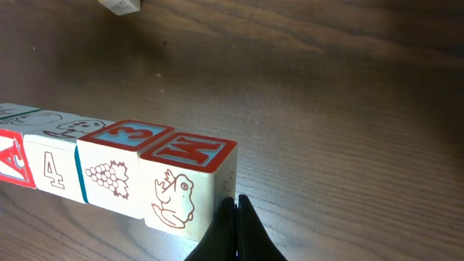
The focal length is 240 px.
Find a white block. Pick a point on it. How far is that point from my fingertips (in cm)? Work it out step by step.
Where the fingertips would meet: pixel (229, 215), depth ~ 9.5 cm
White block: pixel (187, 167), depth ~ 8.0 cm
Ahead = object depth - fingertip depth = 8.0 - 9.5 = -1.5 cm
Right of the fingertips ~ -1.4 cm
Down from the fingertips ~ -2.2 cm
Total distance = sqrt(ahead**2 + right**2 + down**2) = sqrt((-1.5)**2 + (-1.4)**2 + (-2.2)**2) = 3.0 cm
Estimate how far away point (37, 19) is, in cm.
28.3
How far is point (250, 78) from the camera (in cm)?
23.2
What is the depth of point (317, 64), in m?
0.220
